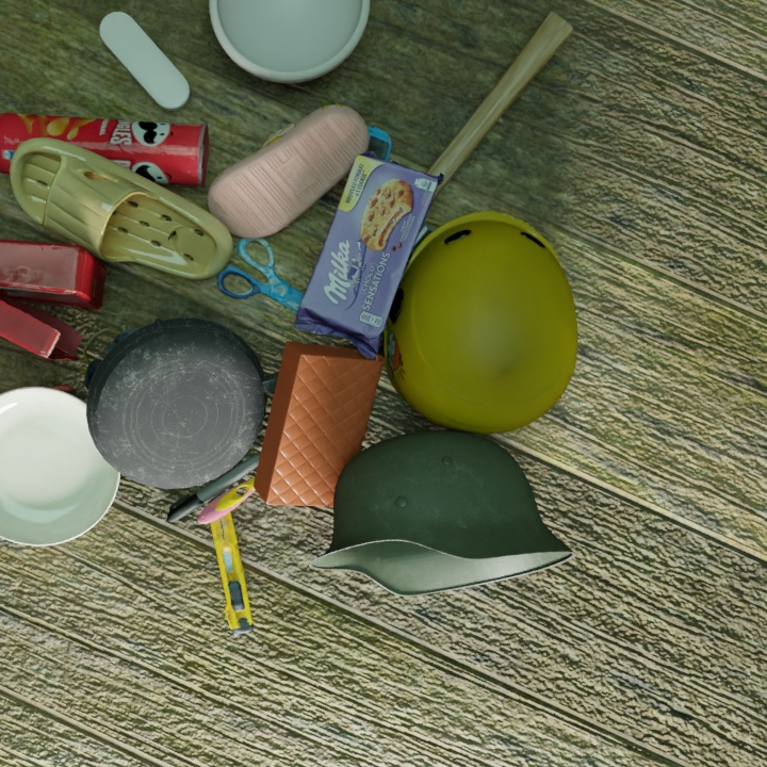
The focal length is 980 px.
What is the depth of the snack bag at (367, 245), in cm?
104.3
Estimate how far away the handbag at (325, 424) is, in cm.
106.6
